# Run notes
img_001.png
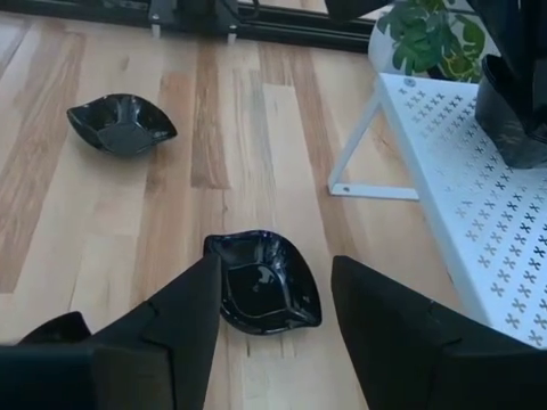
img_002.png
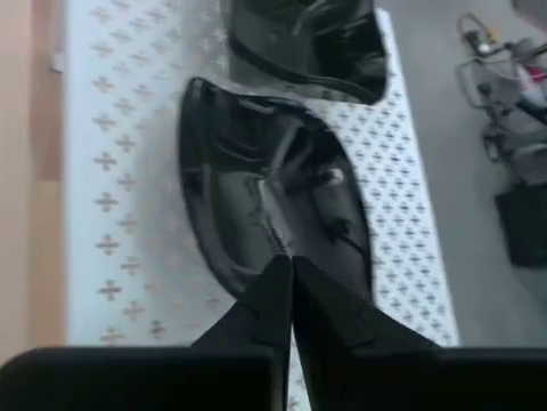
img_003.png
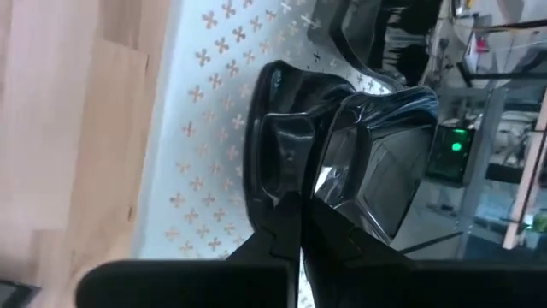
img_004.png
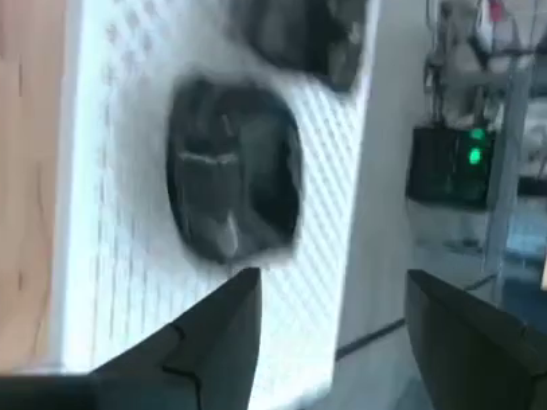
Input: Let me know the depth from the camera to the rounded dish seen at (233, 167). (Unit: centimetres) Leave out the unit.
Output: 22.5
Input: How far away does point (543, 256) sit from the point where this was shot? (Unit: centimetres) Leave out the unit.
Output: 250.6
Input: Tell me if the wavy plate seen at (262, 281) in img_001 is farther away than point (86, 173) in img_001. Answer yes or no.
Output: no
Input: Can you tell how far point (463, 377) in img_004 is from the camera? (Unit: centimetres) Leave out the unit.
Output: 7.5
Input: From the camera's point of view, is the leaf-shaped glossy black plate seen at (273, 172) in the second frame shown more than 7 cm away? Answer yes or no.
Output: yes
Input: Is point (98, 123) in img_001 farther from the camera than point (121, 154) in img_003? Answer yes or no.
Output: yes
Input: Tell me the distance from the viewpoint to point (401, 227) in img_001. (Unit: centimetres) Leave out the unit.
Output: 39.7
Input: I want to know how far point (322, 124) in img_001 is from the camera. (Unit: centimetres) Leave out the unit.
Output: 46.9
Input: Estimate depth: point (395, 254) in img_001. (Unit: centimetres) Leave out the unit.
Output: 37.3
